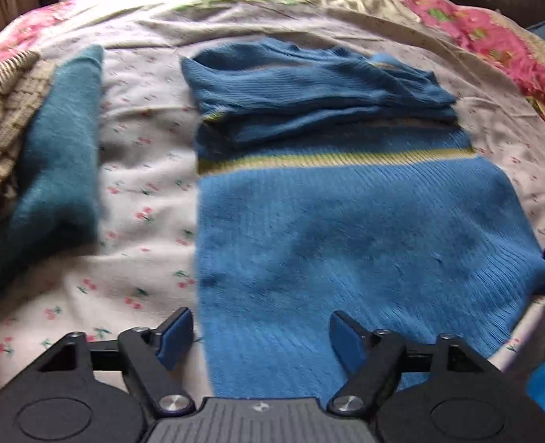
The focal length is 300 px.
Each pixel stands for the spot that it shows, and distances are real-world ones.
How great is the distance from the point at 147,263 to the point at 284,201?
0.102 meters

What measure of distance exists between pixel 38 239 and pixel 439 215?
0.301 meters

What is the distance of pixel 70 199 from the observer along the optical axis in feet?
0.519

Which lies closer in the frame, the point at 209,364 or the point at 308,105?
the point at 209,364

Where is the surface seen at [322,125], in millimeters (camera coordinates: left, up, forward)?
(-49, 96, 281)

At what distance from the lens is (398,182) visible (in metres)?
0.239

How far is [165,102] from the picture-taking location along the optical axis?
299 millimetres

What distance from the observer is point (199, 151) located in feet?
0.843

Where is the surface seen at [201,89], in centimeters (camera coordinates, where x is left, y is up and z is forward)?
(7.3, 14.2, 28.8)

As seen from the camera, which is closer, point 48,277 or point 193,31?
point 48,277

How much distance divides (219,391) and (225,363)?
1.5 centimetres

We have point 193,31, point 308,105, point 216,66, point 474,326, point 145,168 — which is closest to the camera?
point 474,326

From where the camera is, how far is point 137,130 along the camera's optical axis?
0.892 ft

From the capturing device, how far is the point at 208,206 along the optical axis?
0.658 feet

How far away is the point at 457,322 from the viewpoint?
16.8cm

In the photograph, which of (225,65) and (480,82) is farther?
(480,82)

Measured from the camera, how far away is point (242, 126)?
0.269 meters

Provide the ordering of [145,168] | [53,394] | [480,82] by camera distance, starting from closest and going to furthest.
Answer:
1. [53,394]
2. [145,168]
3. [480,82]

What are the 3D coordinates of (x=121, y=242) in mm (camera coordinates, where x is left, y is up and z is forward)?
(103, -13, 184)

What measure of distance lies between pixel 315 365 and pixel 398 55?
50.8 centimetres

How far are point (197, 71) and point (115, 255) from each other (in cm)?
23.9

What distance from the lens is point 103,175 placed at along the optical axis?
235mm

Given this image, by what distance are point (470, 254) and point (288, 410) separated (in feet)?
0.701
